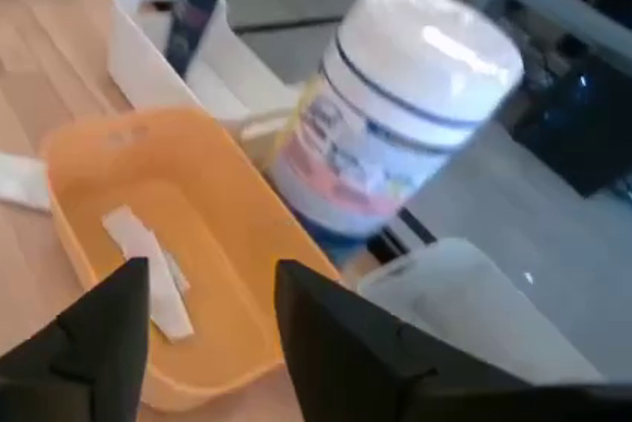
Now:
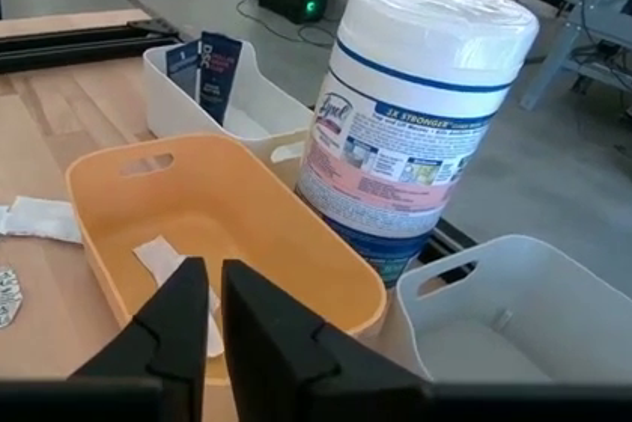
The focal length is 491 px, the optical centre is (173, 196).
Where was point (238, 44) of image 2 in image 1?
[214, 0]
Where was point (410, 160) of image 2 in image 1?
[385, 176]
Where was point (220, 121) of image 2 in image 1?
[184, 76]
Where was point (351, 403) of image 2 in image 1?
on the gripper
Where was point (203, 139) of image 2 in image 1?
[182, 114]
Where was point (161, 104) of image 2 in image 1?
[129, 56]
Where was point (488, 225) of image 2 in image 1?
hidden
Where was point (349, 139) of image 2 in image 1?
[333, 148]
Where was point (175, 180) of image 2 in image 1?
[146, 151]
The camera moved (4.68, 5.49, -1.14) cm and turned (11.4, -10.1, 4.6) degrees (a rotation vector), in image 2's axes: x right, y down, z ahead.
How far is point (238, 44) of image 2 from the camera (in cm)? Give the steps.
In image 1: (214, 0)
Lens distortion: small
Corrected for the turn = (214, 0) rotated by (-11.4, 10.1, -4.6) degrees = (287, 97)
Parallax in y = 97 - 44 = 53 px
Pixels from centre = 97 - 196 = -99 px
Depth = (focal length × move down - pixels from centre × move ahead) / parallax = (491 × 5.49 - (-99) × (-1.14)) / 53 = (2695.59 - 112.86) / 53 = 2582.73 / 53 = 48.7 cm
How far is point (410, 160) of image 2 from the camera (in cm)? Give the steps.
In image 1: (385, 176)
Lens distortion: small
Corrected for the turn = (385, 176) rotated by (-11.4, 10.1, -4.6) degrees = (502, 255)
Parallax in y = 255 - 160 = 95 px
Pixels from centre = 255 - 196 = 59 px
Depth = (focal length × move down - pixels from centre × move ahead) / parallax = (491 × 5.49 - 59 × (-1.14)) / 95 = (2695.59 - (-67.26)) / 95 = 2762.85 / 95 = 29.1 cm
